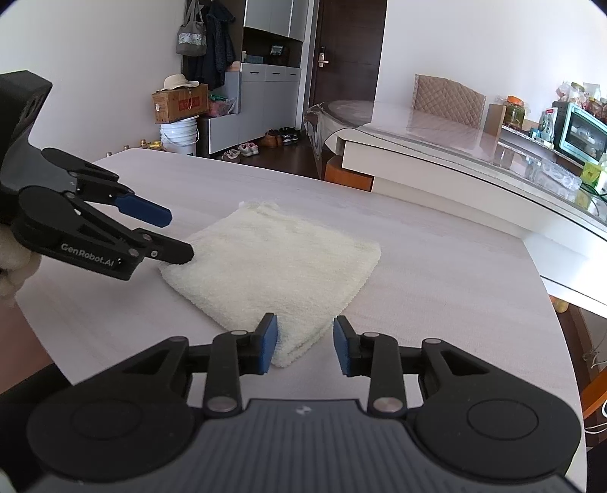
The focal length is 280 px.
nearer item, the spot at pixel (331, 160) vs the spot at pixel (303, 51): spot at pixel (331, 160)
nearer item, the spot at pixel (154, 144) vs the spot at pixel (220, 75): spot at pixel (154, 144)
nearer item, the spot at pixel (131, 94) vs the spot at pixel (195, 250): spot at pixel (195, 250)
est. distance the spot at pixel (195, 250) to the spot at pixel (154, 144) (m): 1.96
range to the spot at pixel (293, 173) (m): 2.27
range the spot at pixel (293, 173) to the spot at pixel (131, 94) (m): 1.48
distance between the spot at pixel (331, 160) and the spot at pixel (220, 75) (m): 2.26
